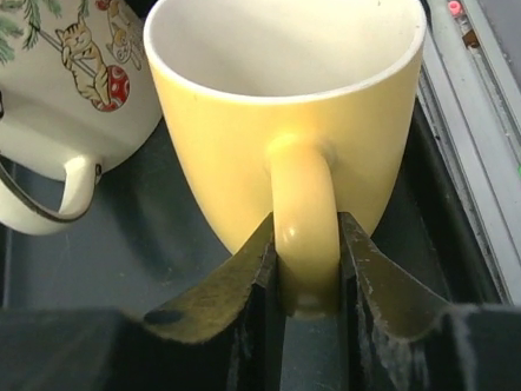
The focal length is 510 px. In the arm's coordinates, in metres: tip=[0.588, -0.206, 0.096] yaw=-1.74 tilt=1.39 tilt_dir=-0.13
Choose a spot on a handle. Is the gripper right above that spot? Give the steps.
Handle: pixel (307, 233)
Going straight down, the gripper lands at: (311, 222)
Error right in the picture ≈ 0.008 m
Error up in the picture ≈ -0.015 m
Picture right, in the arm's axes = (cos(yaw), sin(yaw)) = (cos(-1.74), sin(-1.74)) = (-0.168, -0.986)
Picture up, in the arm's axes = (-sin(yaw), cos(yaw)) = (0.986, -0.168)
Move = error right × picture right + error up × picture up = 0.008 × (-0.168, -0.986) + (-0.015) × (0.986, -0.168) = (-0.016, -0.005) m
New position = tip + move = (0.588, -0.206) + (-0.016, -0.005) = (0.572, -0.211) m
Distance to move = √((-0.016)² + (-0.005)²) = 0.017 m
Lined up (within 0.02 m)? 0.017 < 0.02, so yes
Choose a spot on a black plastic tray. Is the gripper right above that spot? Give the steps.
Black plastic tray: pixel (140, 249)
Going straight down, the gripper lands at: (311, 222)
Error right in the picture ≈ -0.106 m
Error up in the picture ≈ 0.028 m, after correcting for the viewing angle (in raw pixels, the point is below the landing spot)
Picture right, in the arm's axes = (cos(yaw), sin(yaw)) = (cos(-1.74), sin(-1.74)) = (-0.168, -0.986)
Picture up, in the arm's axes = (-sin(yaw), cos(yaw)) = (0.986, -0.168)
Move = error right × picture right + error up × picture up = -0.106 × (-0.168, -0.986) + 0.028 × (0.986, -0.168) = (0.045, 0.100) m
New position = tip + move = (0.588, -0.206) + (0.045, 0.100) = (0.633, -0.106) m
Distance to move = √(0.045² + 0.100²) = 0.110 m
Lined up (within 0.02 m)? 0.110 ≥ 0.02, so no
